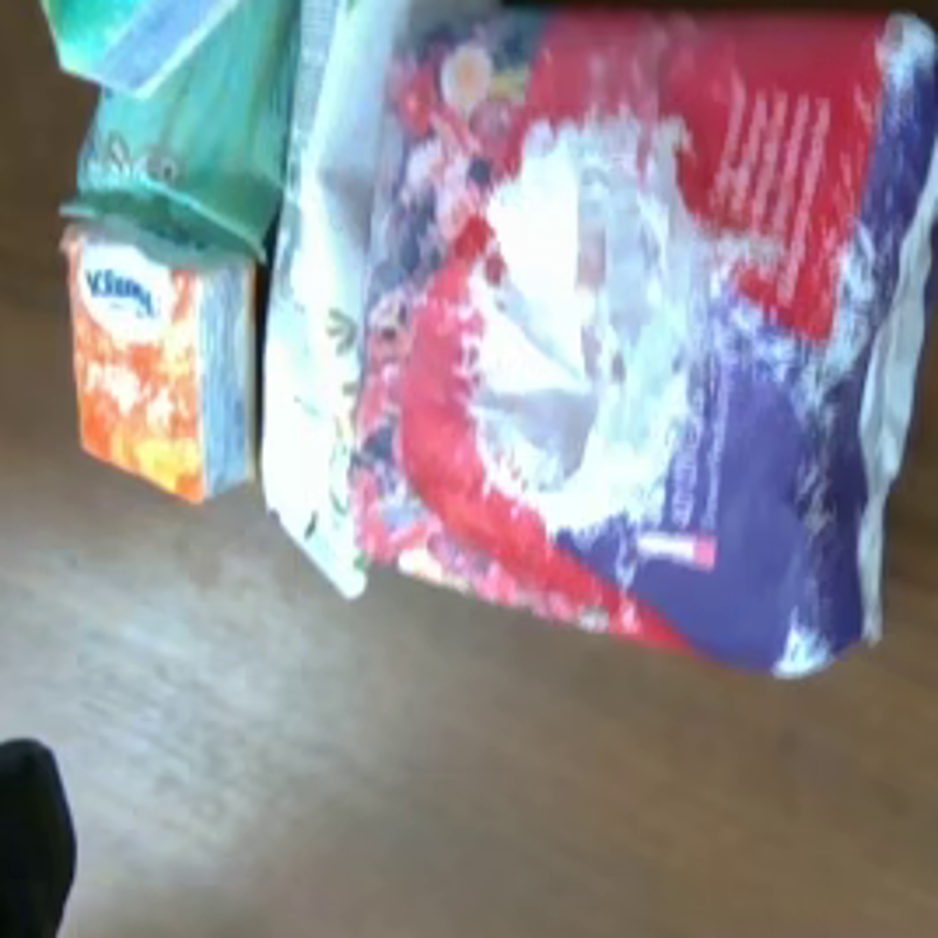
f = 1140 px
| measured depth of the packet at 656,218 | 22.3 cm |
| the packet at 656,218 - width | 12.5 cm |
